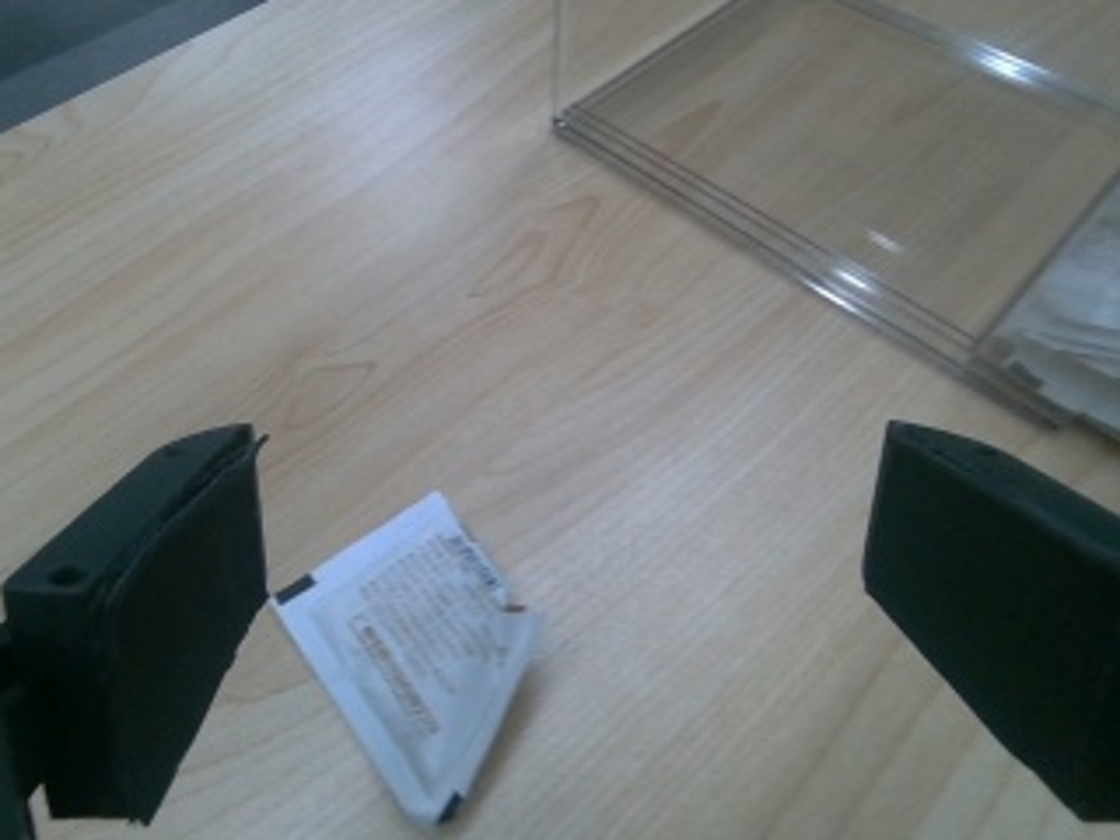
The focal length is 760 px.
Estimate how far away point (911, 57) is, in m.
0.298
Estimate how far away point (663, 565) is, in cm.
18.9
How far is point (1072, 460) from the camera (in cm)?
20.1
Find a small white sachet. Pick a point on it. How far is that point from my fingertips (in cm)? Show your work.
Where the fingertips would meet: pixel (548, 470), depth ≈ 11.4 cm
Small white sachet: pixel (418, 645), depth ≈ 17.3 cm
Ahead = object depth − fingertip depth = 17.3 − 11.4 = 5.9 cm
Right of the fingertips ≈ -2.4 cm
Down from the fingertips ≈ 4.4 cm
Straight-line distance = √(ahead² + right² + down²) = √(5.9² + (-2.4)² + 4.4²) = 7.7 cm
